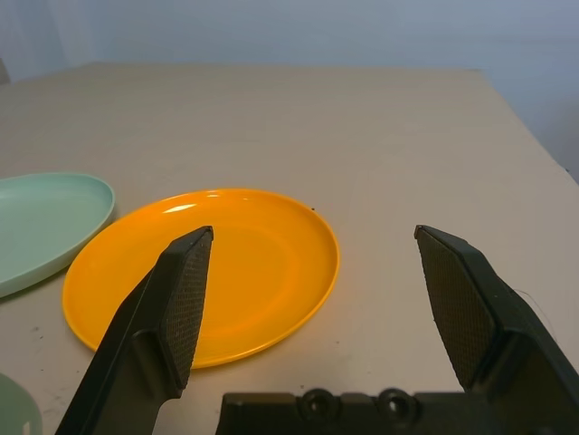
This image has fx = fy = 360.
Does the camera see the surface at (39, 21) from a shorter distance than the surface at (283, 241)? Nope
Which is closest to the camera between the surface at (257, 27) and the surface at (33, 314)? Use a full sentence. Of the surface at (257, 27) and the surface at (33, 314), the one in front from the camera's view is the surface at (33, 314).
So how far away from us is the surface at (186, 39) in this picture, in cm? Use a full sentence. The surface at (186, 39) lies at roughly 89.8 cm from the camera.
